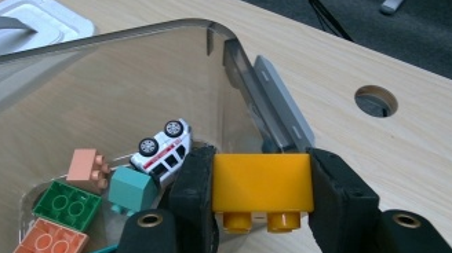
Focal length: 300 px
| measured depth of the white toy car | 0.261 m |
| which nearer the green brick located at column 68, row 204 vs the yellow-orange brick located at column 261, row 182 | the yellow-orange brick |
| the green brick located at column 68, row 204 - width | 0.032 m |
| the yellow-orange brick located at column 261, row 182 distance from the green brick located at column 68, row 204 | 0.223 m |
